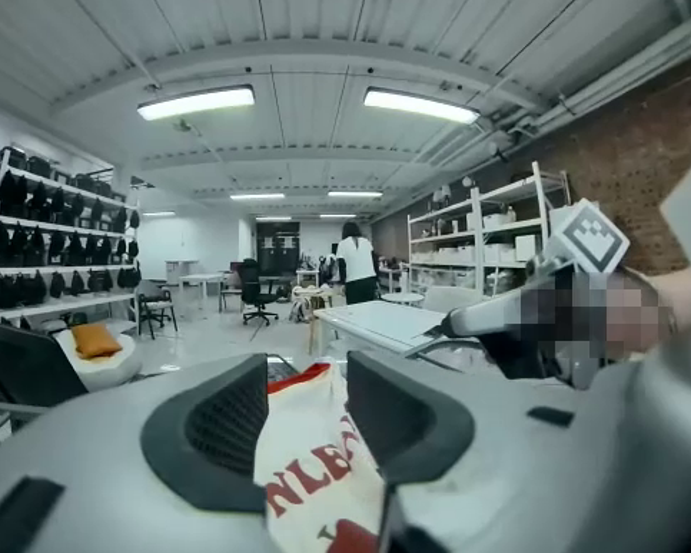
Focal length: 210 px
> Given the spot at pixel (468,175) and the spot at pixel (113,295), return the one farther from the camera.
spot at pixel (468,175)
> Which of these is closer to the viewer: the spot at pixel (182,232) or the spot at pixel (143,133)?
spot at pixel (143,133)
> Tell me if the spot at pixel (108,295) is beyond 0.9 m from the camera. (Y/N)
Y.
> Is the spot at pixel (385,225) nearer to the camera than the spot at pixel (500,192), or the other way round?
spot at pixel (500,192)
